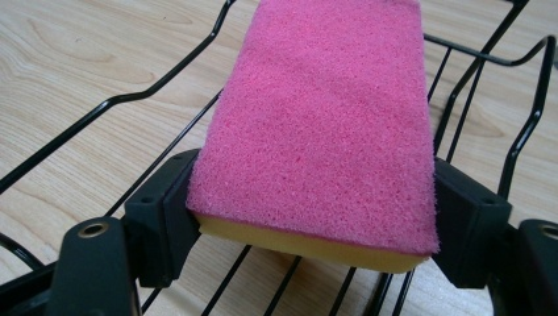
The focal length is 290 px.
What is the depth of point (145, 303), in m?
0.12
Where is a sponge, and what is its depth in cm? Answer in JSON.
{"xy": [312, 179], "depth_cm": 7.9}
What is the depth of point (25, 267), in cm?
13.3
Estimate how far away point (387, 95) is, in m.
0.09
